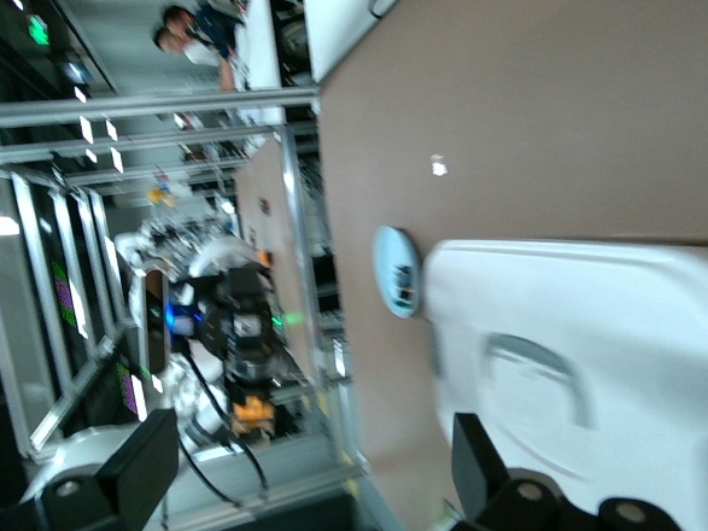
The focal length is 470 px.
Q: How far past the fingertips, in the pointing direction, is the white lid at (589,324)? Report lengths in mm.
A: Approx. 116 mm
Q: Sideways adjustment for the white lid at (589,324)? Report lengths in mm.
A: 156 mm right
